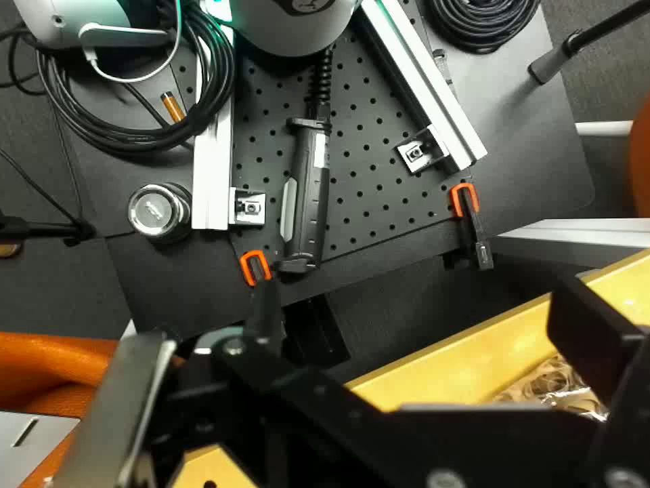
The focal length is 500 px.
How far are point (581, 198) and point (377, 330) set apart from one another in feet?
3.130

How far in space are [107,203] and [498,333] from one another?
52.6 cm

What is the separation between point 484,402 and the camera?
65.8cm

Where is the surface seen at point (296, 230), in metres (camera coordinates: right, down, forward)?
(-0.033, -0.016, 0.584)

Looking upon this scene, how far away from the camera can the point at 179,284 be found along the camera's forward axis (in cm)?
61.9

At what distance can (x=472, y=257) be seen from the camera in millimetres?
629

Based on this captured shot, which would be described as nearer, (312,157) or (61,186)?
(312,157)

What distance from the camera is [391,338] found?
1541mm

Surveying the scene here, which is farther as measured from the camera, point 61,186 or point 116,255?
point 61,186

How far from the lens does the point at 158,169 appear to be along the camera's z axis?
0.611m

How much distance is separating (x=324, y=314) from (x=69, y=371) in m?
0.796

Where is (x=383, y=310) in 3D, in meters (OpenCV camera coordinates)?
(0.182, 0.207, 1.537)

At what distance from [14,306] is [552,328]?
5.327ft

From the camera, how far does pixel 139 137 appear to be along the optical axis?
1.903ft

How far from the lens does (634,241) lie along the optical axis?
2.501 ft

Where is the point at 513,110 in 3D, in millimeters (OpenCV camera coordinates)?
(246, -174, 647)

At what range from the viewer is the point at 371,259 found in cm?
63.5

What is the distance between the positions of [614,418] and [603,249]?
0.858 m

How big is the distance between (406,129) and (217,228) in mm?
266

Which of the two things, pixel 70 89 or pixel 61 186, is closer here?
pixel 70 89

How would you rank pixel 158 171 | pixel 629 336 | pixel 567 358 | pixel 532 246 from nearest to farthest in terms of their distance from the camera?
pixel 629 336, pixel 567 358, pixel 158 171, pixel 532 246

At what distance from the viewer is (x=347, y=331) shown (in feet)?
5.012

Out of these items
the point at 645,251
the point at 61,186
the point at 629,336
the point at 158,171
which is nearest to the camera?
the point at 629,336
